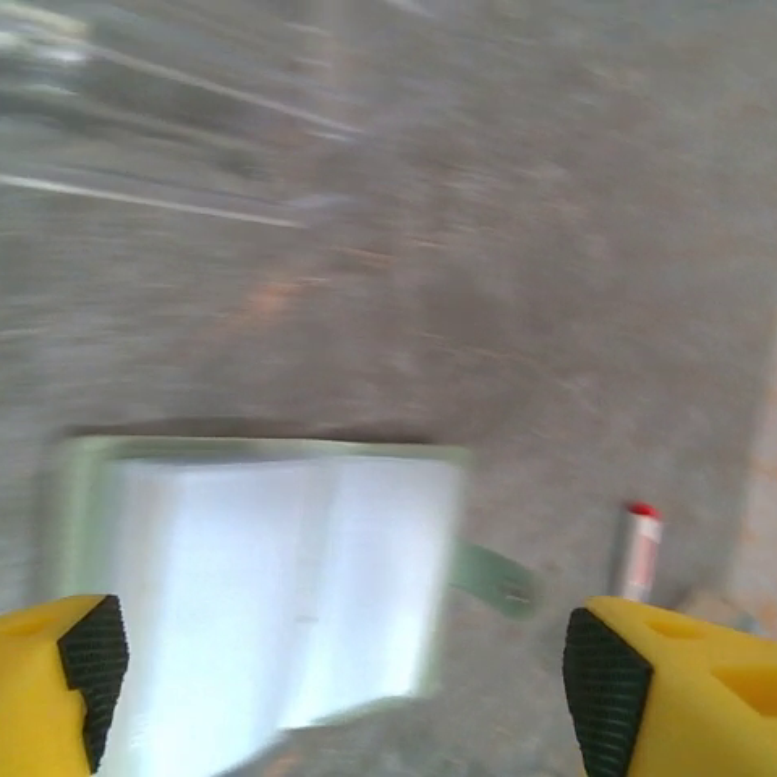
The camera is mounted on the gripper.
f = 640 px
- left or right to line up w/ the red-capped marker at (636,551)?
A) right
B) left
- A
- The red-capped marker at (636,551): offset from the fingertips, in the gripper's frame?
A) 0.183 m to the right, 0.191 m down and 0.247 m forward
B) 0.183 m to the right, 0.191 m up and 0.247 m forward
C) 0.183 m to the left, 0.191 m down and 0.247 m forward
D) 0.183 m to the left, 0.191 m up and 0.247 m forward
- A
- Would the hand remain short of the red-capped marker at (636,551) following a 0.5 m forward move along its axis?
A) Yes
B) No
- B
